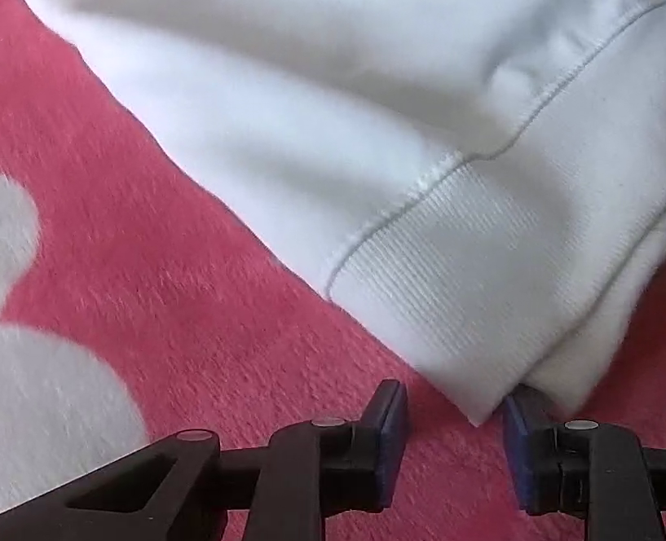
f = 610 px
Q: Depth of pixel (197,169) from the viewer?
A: 21.5 centimeters.
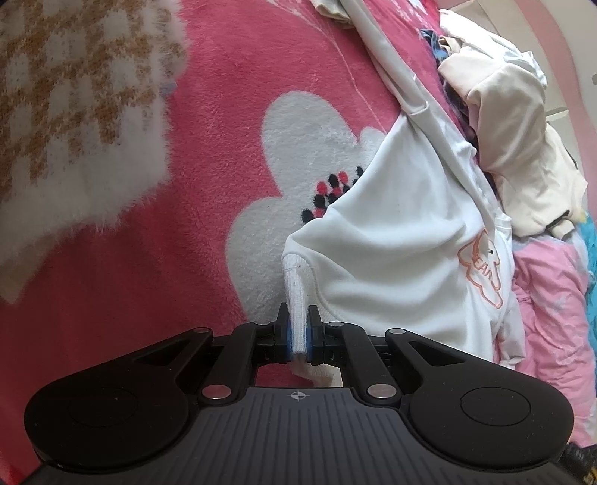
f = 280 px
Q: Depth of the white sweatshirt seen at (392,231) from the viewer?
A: 21.9 centimeters.
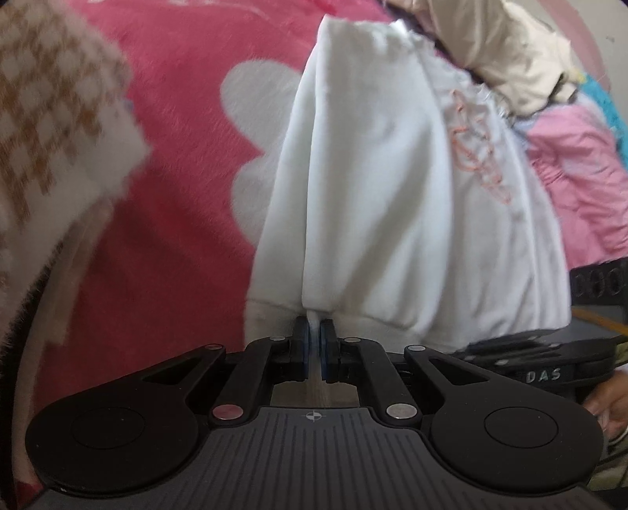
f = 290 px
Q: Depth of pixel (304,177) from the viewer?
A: 17.9 centimeters.
